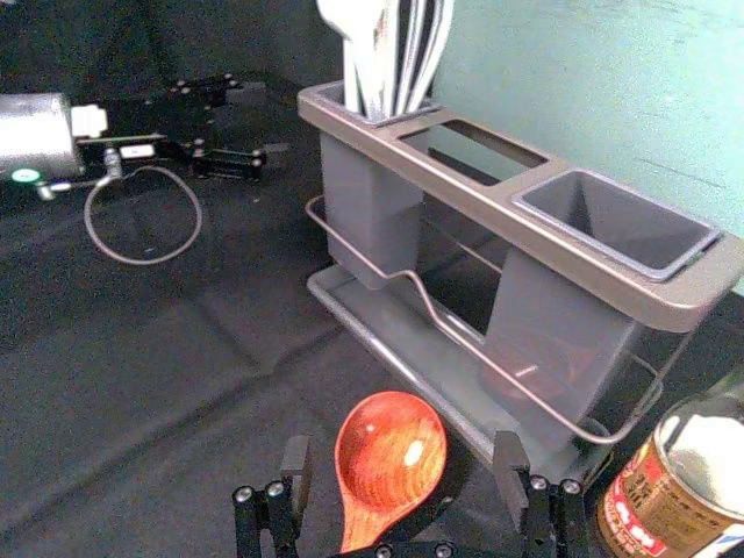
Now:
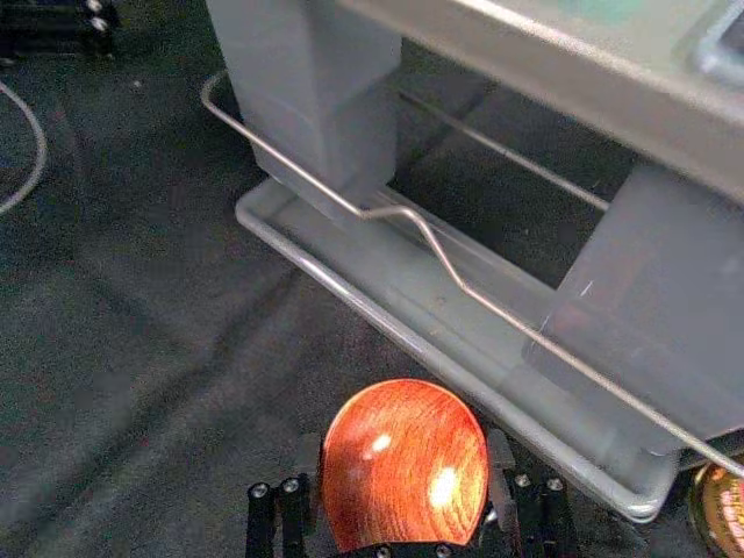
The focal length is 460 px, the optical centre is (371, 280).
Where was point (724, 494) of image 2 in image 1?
[608, 497]
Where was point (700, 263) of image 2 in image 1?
[538, 296]
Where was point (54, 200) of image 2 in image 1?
[189, 261]
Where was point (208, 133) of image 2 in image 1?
[297, 234]
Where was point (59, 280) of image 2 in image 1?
[184, 309]
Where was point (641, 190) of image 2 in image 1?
[511, 259]
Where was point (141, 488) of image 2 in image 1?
[213, 441]
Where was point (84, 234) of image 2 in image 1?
[205, 284]
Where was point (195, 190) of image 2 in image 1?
[282, 268]
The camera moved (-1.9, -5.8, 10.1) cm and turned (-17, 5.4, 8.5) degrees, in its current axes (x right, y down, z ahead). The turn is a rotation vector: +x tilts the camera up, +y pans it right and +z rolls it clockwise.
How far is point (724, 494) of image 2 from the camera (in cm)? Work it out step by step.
Same point in image 1: (608, 497)
Lens distortion: small
Without the rotation = (608, 497) rotated by (17, -5.4, -8.5) degrees = (557, 313)
Shift in y = 313 - 494 = -181 px
Pixels from centre = 313 - 280 = 33 px
Depth = (focal length × move down - pixels from centre × move ahead) / shift = (460 × (-5.8) - 33 × 10.1) / (-181) = (-2668 - 333.3) / (-181) = -3001.3 / (-181) = 16.6 cm
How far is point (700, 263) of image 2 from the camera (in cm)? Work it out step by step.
Same point in image 1: (538, 296)
Lens distortion: small
Without the rotation = (538, 296) rotated by (17, -5.4, -8.5) degrees = (486, 136)
Shift in x = 486 - 700 = -214 px
Pixels from centre = 486 - 371 = 115 px
Depth = (focal length × move right - pixels from centre × move ahead) / shift = (460 × (-1.9) - 115 × 10.1) / (-214) = (-874 - 1161.5) / (-214) = -2035.5 / (-214) = 9.5 cm
